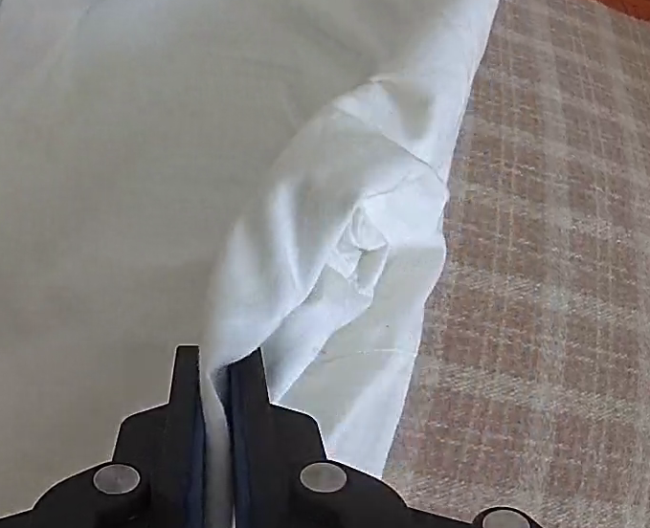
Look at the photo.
How much distance separates the camera from the bed at (613, 264) in cm?
22.9 centimeters.
camera to the point at (204, 38) distance pls
Give it in cm.
23.8 centimeters.
Is it the case that the point at (168, 181) is closer to the camera than the point at (340, 193)? Reply YES or NO.
NO.
Find the distance between the point at (46, 131) and the camera. Give it in cm.
19.6 centimeters.
Which is the more faraway one, the point at (623, 413) or the point at (212, 48)?
The point at (212, 48).
